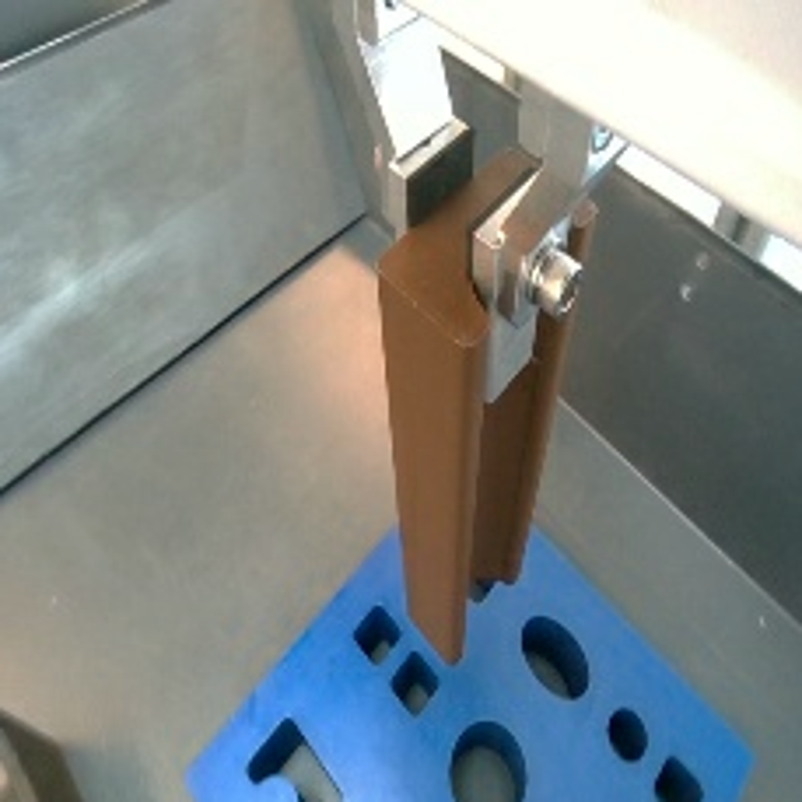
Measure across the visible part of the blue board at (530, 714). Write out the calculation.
Actual size: about 28.0 cm
Edges: (236, 714), (716, 714)
Size in pixels = 716 - 236 = 480 px
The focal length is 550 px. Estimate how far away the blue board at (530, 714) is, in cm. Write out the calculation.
Depth = focal length * actual size / size in pixels = 550 * 28.0 / 480 = 32.1 cm
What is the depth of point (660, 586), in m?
0.408
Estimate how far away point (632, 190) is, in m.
0.380
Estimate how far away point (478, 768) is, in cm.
34.6
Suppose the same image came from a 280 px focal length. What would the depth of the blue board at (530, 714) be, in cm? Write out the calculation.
Depth = focal length * actual size / size in pixels = 280 * 28.0 / 480 = 16.3 cm
